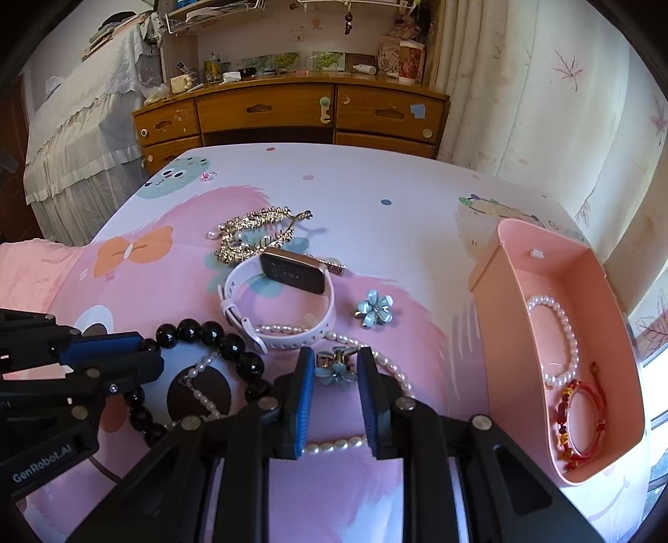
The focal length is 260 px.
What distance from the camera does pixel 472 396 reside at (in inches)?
4.76

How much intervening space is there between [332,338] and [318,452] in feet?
0.208

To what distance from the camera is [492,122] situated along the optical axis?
1.152 ft

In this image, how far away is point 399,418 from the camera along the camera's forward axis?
7.4cm

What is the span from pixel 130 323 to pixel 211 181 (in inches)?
7.57

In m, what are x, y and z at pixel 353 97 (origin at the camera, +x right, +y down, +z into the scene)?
(0.054, -0.568, 0.610)

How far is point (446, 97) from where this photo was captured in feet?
1.810

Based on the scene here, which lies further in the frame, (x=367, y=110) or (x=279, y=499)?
(x=367, y=110)

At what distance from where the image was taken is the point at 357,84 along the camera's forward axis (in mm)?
573

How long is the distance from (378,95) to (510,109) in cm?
45.0

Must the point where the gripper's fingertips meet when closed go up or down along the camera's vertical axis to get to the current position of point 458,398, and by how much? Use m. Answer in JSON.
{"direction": "down", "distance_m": 0.025}

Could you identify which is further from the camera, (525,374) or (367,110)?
(367,110)

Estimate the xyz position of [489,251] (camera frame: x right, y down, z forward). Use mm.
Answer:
(101, -24, 145)

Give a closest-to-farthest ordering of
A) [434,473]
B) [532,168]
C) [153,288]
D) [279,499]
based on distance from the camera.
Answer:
[434,473]
[279,499]
[153,288]
[532,168]

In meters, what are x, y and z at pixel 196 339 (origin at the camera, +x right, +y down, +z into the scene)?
(-0.082, 0.031, 0.133)

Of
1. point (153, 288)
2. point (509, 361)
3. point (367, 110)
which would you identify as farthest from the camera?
point (367, 110)

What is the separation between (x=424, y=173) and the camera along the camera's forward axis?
282 millimetres

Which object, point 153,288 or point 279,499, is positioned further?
point 153,288

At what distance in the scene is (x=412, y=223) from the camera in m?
0.214

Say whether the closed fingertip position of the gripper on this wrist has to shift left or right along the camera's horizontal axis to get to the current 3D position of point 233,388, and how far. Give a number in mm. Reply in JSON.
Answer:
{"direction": "left", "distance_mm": 56}

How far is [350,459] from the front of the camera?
4.01 inches

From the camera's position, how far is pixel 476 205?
0.809 ft

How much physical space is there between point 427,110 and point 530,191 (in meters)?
0.487

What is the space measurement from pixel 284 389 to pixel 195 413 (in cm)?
6.6

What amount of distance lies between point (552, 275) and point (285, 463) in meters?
0.260

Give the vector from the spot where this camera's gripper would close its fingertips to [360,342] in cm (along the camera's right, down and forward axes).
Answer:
(1.3, -0.6, 1.1)

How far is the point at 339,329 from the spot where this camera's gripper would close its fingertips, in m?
0.022
